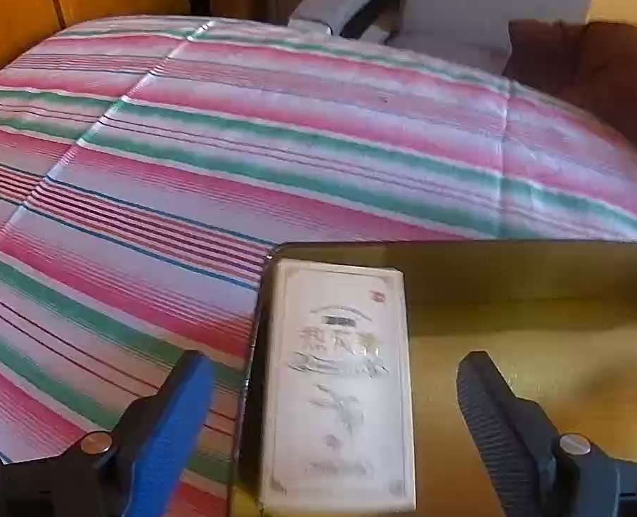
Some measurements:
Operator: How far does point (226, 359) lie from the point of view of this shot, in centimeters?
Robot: approximately 21.0cm
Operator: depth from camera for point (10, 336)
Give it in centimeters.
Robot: approximately 20.7cm
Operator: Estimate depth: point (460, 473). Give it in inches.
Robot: approximately 6.9in
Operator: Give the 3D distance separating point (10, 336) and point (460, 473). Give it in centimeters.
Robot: approximately 25.5cm
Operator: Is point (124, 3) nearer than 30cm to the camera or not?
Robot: no
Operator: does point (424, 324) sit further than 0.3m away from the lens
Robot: no
